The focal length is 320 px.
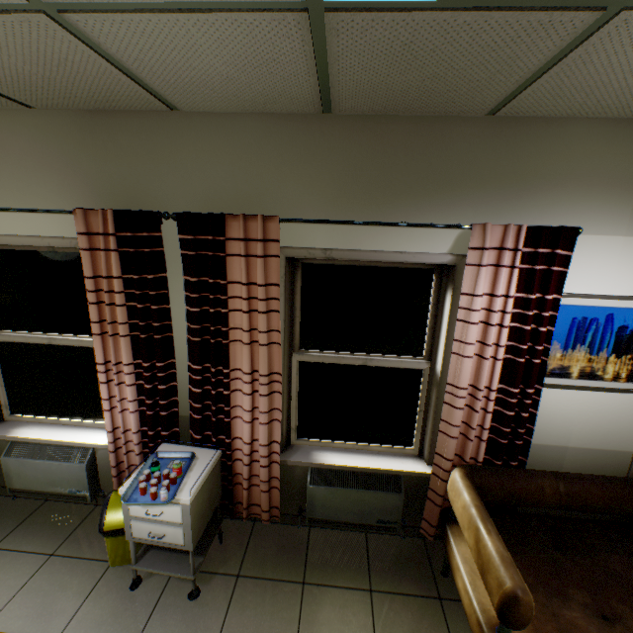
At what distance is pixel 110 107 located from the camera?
2.07 meters

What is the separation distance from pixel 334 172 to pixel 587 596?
301 cm

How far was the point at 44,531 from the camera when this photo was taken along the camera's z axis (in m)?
2.69

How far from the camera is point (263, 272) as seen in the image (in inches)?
84.8

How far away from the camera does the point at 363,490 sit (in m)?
2.59

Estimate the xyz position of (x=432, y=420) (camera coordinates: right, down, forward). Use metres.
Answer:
(0.92, 0.83, 2.51)

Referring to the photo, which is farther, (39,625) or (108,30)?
(39,625)

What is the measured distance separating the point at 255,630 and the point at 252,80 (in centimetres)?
331

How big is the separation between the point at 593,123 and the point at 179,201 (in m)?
2.74

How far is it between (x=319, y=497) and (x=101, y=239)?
2.58 m

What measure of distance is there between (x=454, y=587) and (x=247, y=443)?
6.23 feet

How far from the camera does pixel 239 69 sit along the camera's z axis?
60.4 inches

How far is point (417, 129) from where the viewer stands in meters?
2.04

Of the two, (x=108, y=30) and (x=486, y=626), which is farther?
(x=486, y=626)

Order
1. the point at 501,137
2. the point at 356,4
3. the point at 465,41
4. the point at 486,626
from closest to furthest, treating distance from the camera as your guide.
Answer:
the point at 356,4 < the point at 465,41 < the point at 486,626 < the point at 501,137

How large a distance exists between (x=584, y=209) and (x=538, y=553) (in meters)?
2.29

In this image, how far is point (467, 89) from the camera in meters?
1.64

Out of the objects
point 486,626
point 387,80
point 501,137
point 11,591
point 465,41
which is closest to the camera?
point 465,41

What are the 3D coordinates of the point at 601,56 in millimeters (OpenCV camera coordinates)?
(1183, -1077, 1312)

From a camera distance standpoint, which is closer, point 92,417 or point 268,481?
point 268,481

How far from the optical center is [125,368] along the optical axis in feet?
7.89

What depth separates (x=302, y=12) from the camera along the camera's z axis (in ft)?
3.70

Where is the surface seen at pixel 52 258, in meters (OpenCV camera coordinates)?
(-2.19, -0.48, 2.63)
